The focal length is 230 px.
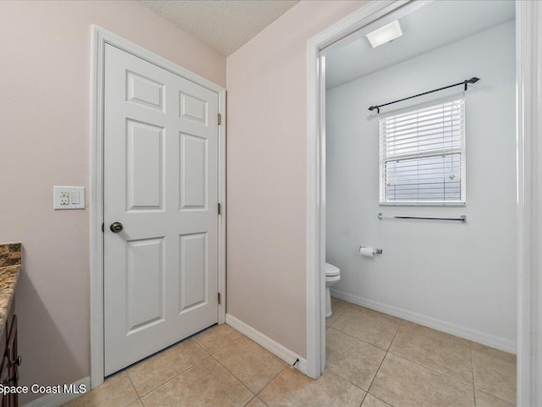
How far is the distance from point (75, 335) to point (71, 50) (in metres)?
1.56

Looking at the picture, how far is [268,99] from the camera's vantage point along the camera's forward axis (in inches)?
66.2

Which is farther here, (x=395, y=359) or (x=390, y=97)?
(x=390, y=97)

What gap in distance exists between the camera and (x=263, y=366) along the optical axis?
150 cm

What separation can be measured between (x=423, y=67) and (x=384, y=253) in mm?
1708

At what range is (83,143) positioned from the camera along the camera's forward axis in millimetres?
1246

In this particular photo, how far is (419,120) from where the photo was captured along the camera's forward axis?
6.96ft

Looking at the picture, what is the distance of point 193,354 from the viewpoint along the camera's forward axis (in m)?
1.58

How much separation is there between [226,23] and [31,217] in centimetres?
171

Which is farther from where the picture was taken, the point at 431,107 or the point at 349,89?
the point at 349,89

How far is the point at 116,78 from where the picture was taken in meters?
1.36

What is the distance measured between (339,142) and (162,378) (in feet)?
8.40

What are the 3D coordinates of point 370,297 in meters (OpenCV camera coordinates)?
(1.00, 0.95, 2.37)

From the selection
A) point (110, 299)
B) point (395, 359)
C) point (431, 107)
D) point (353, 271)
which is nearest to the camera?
point (110, 299)

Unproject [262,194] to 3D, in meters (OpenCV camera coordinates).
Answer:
(-0.07, -0.06, 1.72)

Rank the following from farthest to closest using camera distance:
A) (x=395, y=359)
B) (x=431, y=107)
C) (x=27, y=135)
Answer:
1. (x=431, y=107)
2. (x=395, y=359)
3. (x=27, y=135)

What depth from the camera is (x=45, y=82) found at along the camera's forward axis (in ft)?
3.72

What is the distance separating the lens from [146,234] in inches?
59.1

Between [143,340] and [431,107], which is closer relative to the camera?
[143,340]

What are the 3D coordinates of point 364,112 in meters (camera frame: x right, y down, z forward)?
(0.96, -0.93, 2.41)

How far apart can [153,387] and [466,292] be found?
7.61 feet

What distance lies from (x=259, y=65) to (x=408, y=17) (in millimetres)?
1110

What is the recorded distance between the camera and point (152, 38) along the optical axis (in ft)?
5.04
